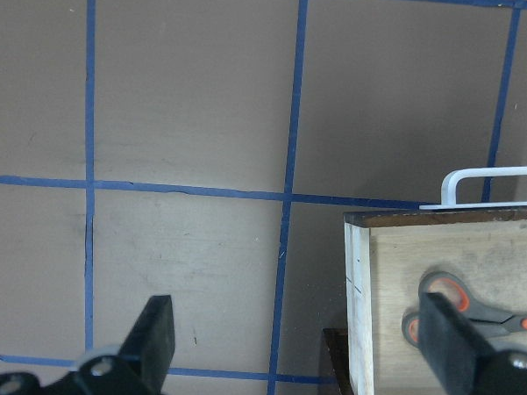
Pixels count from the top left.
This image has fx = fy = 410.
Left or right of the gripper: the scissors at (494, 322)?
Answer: right
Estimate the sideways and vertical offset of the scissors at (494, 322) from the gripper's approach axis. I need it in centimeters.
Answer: 20.4 centimeters to the right, 12.7 centimeters down
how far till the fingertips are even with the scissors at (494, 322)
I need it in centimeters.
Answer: 21.9 centimeters
